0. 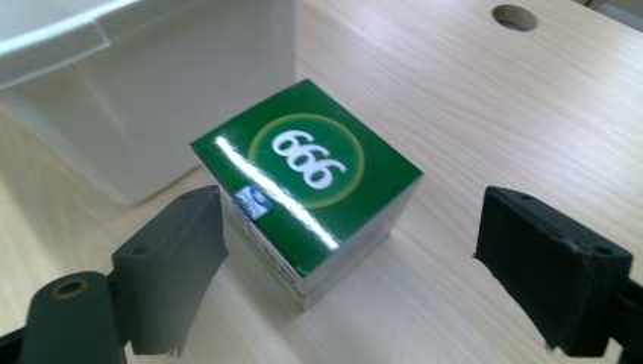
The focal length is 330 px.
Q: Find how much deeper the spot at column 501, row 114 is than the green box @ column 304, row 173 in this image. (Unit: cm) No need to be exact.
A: 12 centimetres.
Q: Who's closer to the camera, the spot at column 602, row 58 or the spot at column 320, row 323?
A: The spot at column 320, row 323.
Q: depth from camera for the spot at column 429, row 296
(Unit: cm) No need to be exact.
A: 20 centimetres.
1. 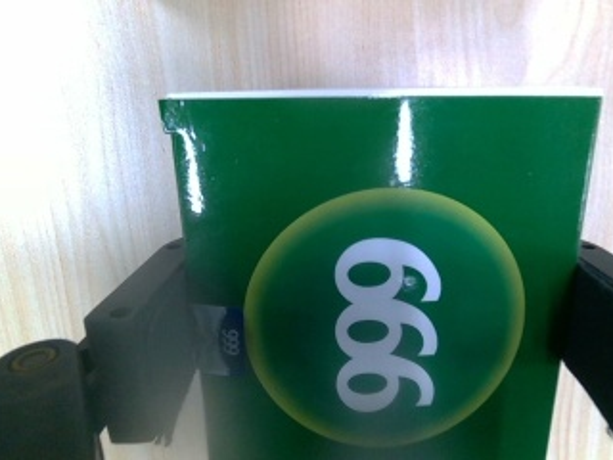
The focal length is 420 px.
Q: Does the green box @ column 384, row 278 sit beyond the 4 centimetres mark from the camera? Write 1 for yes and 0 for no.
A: 1
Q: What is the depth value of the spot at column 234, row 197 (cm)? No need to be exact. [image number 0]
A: 14 centimetres.
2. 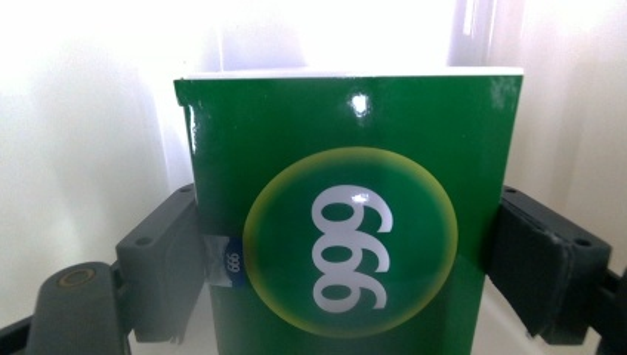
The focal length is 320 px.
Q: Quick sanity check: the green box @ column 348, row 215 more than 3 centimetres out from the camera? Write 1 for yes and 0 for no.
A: 1
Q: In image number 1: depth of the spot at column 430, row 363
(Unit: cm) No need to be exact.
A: 8 centimetres.
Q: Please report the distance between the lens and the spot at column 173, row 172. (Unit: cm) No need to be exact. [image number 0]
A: 22 centimetres.
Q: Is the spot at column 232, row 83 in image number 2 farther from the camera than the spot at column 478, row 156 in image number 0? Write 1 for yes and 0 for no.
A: 0
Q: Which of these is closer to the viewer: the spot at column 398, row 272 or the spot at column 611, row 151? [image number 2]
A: The spot at column 398, row 272.
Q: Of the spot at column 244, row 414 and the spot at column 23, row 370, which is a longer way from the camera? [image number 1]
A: The spot at column 244, row 414.
